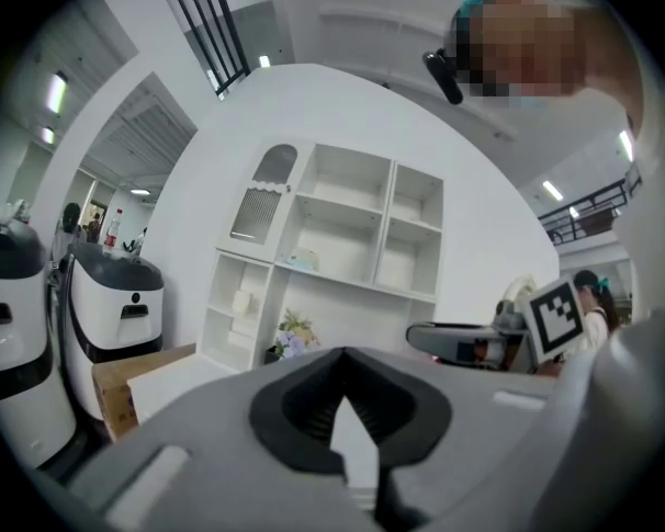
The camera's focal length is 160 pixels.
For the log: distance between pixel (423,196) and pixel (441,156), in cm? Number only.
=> 53.0
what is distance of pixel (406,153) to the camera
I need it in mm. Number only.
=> 998
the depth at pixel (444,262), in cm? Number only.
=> 91.1
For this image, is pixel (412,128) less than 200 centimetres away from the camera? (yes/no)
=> yes
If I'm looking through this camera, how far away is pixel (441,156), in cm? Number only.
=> 100.2
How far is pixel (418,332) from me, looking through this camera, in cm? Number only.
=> 17.2
